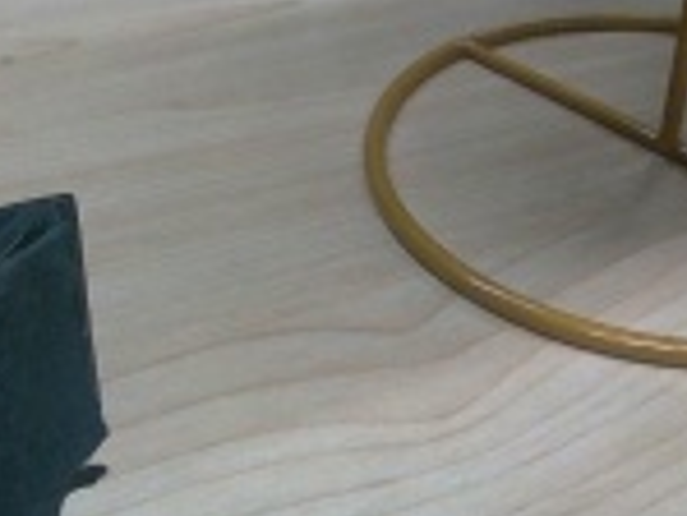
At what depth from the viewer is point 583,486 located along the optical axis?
17.8cm

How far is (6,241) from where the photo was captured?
82mm

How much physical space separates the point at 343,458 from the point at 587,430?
4.6 centimetres

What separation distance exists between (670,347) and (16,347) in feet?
0.493

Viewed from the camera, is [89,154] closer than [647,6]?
Yes

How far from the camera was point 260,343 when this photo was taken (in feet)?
0.692

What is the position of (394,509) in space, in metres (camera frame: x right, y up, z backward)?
(0.009, -0.044, -0.177)

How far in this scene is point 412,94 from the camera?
0.946ft

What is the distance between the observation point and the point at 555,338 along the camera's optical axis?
207mm

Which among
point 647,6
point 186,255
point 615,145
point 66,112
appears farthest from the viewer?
point 647,6

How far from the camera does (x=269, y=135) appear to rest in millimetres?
273

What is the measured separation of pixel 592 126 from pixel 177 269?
0.120 meters

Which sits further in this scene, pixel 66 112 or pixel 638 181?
pixel 66 112

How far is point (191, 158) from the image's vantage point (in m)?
0.266

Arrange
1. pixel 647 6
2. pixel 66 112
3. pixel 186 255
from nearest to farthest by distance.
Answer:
pixel 186 255 → pixel 66 112 → pixel 647 6

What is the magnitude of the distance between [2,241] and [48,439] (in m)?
0.017

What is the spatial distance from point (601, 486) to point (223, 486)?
67 millimetres

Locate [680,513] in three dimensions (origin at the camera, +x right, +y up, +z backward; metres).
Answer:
(0.059, -0.045, -0.172)

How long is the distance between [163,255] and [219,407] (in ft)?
0.164

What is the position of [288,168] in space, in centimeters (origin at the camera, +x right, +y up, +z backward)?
(-1.3, 2.3, -26.1)

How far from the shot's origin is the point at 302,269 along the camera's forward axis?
22.9cm

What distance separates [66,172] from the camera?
10.36 inches
